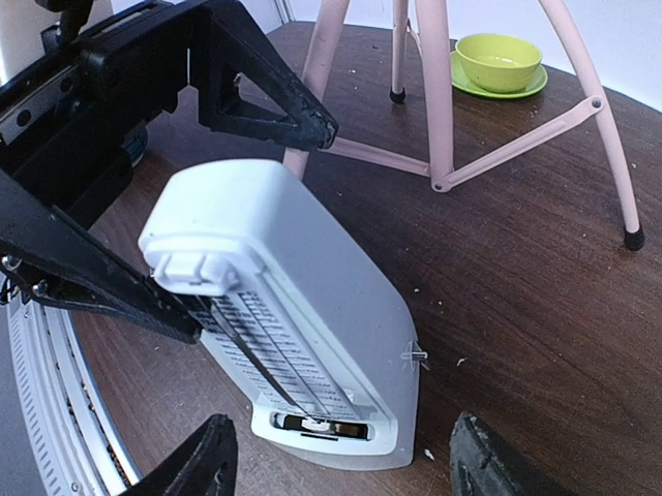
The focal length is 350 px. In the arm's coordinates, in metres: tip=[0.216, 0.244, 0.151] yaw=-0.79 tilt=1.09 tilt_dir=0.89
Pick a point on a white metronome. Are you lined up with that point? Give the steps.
White metronome: at (300, 300)
Spot straight below the gripper: (375, 450)
Offset right in the image ≈ -0.003 m
Offset up in the image ≈ 0.028 m
Image right, in the arm's axes = (cos(yaw), sin(yaw)) = (cos(-0.79), sin(-0.79)) = (0.704, -0.710)
Image up, in the arm's axes = (-sin(yaw), cos(yaw)) = (0.710, 0.704)
Move = offset right × image right + offset up × image up = -0.003 × (0.704, -0.710) + 0.028 × (0.710, 0.704) = (0.018, 0.022) m
Goal = tip + move = (0.216, 0.244) + (0.018, 0.022) = (0.234, 0.266) m
Distance to move = √(0.018² + 0.022²) = 0.028 m
Lined up (within 0.02 m)? 0.028 ≥ 0.02, so no
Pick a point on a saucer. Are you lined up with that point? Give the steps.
Saucer: at (506, 94)
Spot straight below the gripper: (375, 450)
Offset right in the image ≈ 0.191 m
Offset up in the image ≈ 0.365 m
Image right, in the arm's axes = (cos(yaw), sin(yaw)) = (cos(-0.79), sin(-0.79)) = (0.704, -0.710)
Image up, in the arm's axes = (-sin(yaw), cos(yaw)) = (0.710, 0.704)
Move = offset right × image right + offset up × image up = 0.191 × (0.704, -0.710) + 0.365 × (0.710, 0.704) = (0.394, 0.121) m
Goal = tip + move = (0.216, 0.244) + (0.394, 0.121) = (0.610, 0.365) m
Distance to move = √(0.394² + 0.121²) = 0.412 m
Lined up (within 0.02 m)? 0.412 ≥ 0.02, so no
